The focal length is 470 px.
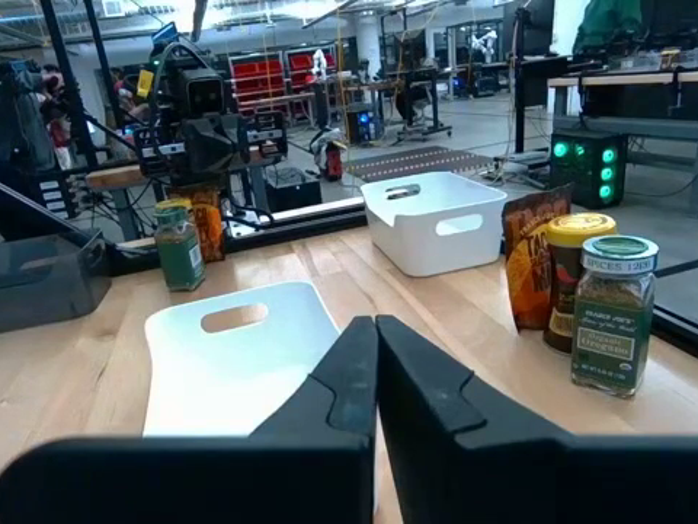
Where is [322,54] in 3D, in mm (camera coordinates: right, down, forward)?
(-277, -2108, 4766)

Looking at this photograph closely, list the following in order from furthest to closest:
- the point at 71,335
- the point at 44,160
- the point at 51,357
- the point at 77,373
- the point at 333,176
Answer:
1. the point at 333,176
2. the point at 44,160
3. the point at 71,335
4. the point at 51,357
5. the point at 77,373

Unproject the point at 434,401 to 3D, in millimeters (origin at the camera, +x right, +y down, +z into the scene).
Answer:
(12, 20, 69)

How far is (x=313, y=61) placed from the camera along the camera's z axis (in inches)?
188.24

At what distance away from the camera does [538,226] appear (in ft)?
1.33

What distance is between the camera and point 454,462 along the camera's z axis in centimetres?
6.1

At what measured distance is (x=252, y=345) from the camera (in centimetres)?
40.8

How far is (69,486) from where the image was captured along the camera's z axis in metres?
0.03

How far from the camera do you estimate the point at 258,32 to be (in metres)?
4.60

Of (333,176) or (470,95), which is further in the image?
(470,95)

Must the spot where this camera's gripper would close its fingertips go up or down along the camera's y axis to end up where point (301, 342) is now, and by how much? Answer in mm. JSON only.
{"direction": "down", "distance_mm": 53}

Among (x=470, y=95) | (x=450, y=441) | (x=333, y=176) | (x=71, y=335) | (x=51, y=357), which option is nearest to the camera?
(x=450, y=441)

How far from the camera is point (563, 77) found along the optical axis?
11.550 feet

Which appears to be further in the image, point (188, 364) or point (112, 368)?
point (112, 368)

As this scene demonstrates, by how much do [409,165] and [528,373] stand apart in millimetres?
4503

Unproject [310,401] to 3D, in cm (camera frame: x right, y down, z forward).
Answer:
(-0.5, 1.9, 6.6)

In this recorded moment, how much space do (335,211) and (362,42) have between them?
4584 millimetres

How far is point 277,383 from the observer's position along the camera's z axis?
0.40 m

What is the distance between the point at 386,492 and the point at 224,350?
184 millimetres

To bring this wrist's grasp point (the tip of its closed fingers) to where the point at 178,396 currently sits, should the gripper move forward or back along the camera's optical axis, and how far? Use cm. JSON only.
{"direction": "forward", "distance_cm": 27.0}

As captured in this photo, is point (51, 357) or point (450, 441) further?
point (51, 357)

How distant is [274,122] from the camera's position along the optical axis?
60.7 cm

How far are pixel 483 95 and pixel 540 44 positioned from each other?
145.0 centimetres

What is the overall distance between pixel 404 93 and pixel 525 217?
16.408 ft

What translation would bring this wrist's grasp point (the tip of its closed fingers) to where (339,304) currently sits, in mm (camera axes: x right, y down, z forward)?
(-15, 30, 425)

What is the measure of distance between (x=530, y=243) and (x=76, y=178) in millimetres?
2019

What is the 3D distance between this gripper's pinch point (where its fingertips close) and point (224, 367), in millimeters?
327
